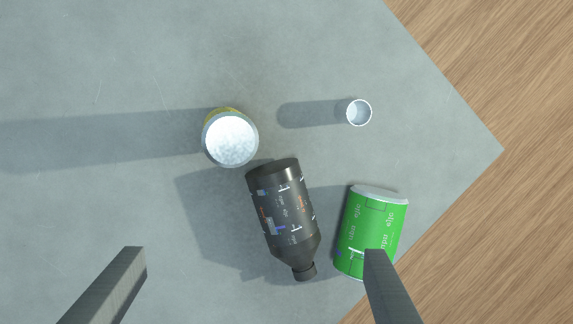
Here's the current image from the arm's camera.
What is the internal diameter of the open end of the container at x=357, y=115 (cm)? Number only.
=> 2.9
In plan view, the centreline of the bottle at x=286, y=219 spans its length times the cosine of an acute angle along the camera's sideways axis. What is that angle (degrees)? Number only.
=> 73
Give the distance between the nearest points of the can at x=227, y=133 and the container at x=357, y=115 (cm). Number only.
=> 11.3
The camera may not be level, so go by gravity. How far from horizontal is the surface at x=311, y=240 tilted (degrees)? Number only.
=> 29
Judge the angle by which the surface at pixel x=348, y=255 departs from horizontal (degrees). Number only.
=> 56
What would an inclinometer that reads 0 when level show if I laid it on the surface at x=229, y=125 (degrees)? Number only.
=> 0
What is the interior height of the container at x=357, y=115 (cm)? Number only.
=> 4.6
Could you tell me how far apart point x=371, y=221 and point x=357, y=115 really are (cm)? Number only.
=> 13.7
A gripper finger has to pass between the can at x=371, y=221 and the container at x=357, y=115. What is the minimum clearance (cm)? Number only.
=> 7.7
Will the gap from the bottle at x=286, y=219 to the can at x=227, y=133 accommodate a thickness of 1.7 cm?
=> Yes.
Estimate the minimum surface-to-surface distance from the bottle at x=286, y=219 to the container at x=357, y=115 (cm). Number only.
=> 7.3
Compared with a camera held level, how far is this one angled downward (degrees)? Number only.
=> 76
